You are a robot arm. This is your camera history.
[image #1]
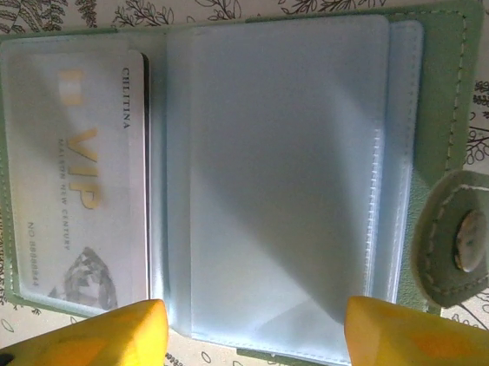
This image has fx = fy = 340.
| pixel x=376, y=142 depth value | 8.5 centimeters. |
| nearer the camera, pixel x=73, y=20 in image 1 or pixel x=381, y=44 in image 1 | Pixel x=381, y=44 in image 1. |
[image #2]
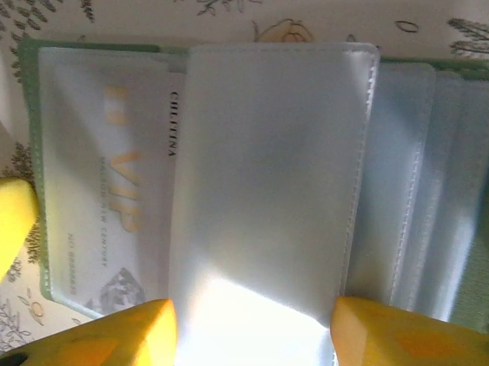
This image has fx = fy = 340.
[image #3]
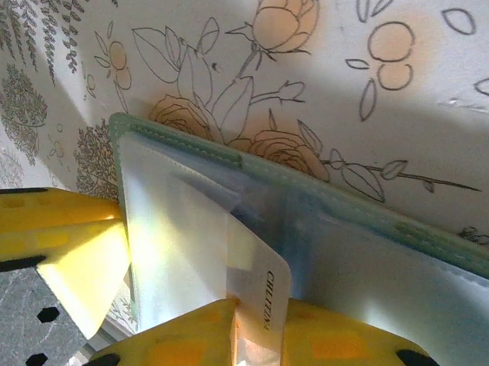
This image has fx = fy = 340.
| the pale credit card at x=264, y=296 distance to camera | 8.5 centimeters. |
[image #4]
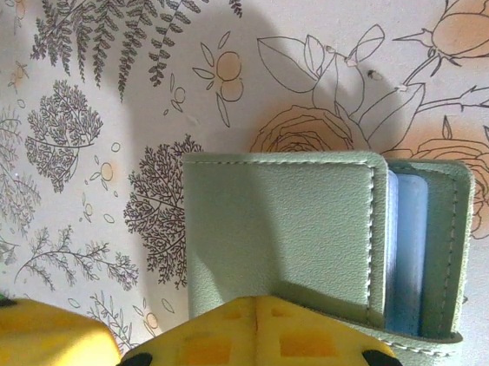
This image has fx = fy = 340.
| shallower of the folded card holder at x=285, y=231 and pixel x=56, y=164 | The folded card holder at x=285, y=231. |
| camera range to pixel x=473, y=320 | 8.3 centimeters. |
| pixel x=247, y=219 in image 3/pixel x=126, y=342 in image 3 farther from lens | Pixel x=247, y=219 in image 3. |
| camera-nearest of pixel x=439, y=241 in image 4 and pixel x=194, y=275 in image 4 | Pixel x=439, y=241 in image 4. |
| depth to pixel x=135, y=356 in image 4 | 6.4 centimeters. |
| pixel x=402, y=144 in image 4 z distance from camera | 8.9 centimeters. |
